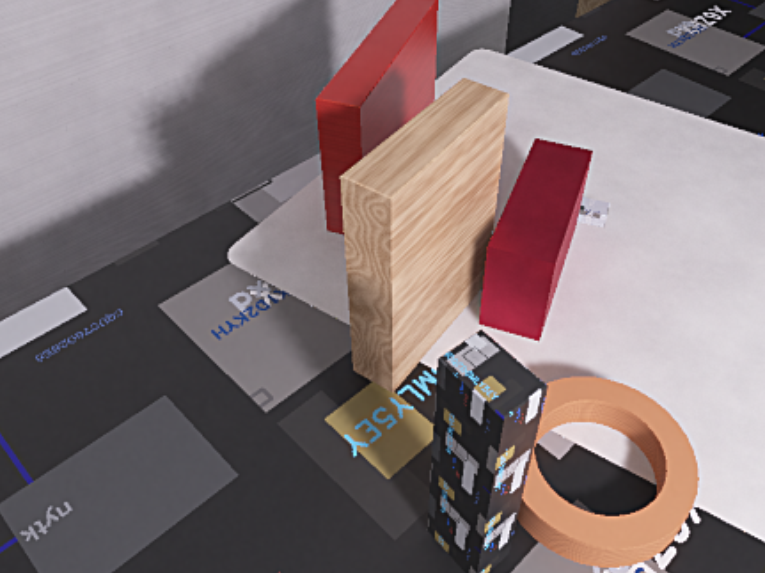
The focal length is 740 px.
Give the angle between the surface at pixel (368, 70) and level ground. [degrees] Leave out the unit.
0
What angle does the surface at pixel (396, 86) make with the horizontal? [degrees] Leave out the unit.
90
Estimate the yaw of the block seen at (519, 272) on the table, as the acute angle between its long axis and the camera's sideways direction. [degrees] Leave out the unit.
68
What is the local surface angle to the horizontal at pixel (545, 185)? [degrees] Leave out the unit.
0
